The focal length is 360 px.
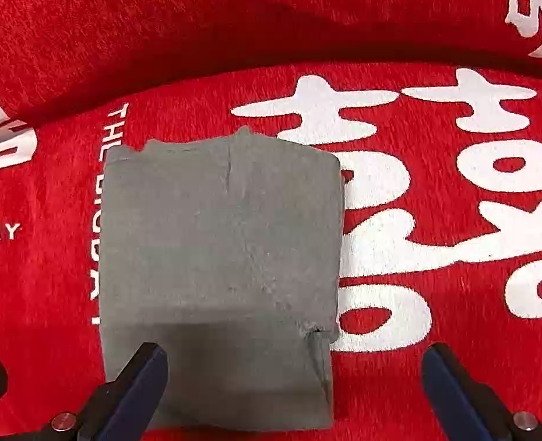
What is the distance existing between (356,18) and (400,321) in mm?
312

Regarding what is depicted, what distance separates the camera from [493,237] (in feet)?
1.014

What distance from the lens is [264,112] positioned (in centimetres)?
40.6

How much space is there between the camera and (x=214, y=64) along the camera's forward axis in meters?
0.422

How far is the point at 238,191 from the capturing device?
325 millimetres

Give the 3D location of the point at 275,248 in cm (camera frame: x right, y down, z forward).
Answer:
(0.4, 2.4, 30.1)

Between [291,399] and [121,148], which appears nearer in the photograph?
[291,399]

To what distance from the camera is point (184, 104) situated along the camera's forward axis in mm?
437

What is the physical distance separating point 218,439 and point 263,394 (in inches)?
3.77

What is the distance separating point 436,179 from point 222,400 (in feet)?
0.966

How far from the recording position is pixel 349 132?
1.232 feet

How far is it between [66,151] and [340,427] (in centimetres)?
50.8

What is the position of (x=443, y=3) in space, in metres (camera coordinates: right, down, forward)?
(0.176, -0.235, 0.298)

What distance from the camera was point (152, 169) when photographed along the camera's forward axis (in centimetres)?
35.7

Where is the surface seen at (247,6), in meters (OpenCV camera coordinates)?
(-0.028, -0.224, 0.326)

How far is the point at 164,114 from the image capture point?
0.439 m

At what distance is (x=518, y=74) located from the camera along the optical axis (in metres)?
0.377

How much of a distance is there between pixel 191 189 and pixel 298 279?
0.134 metres

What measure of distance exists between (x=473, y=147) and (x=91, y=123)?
0.509 m

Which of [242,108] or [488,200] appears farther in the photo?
[242,108]

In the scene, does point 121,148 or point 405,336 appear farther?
point 121,148
